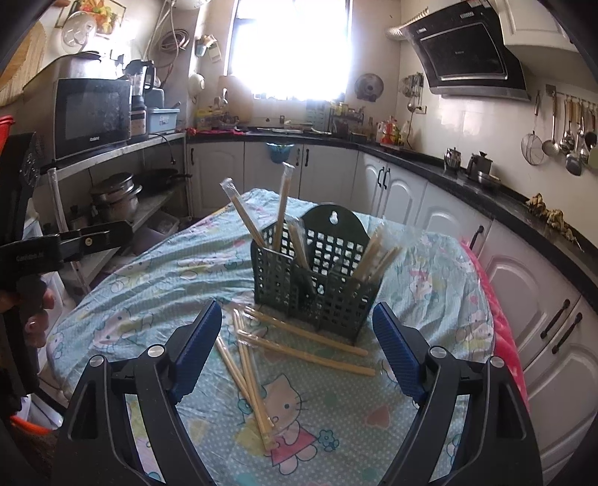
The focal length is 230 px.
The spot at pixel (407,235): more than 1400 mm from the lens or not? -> no
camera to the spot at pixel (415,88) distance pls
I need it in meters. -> That's 1.456 m.
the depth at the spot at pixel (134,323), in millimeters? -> Roughly 273 mm from the viewpoint.
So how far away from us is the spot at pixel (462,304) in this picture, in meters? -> About 0.356 m from the camera.
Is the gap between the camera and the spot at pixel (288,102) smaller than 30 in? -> no
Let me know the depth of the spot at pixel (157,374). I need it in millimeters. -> It's about 59 mm away.
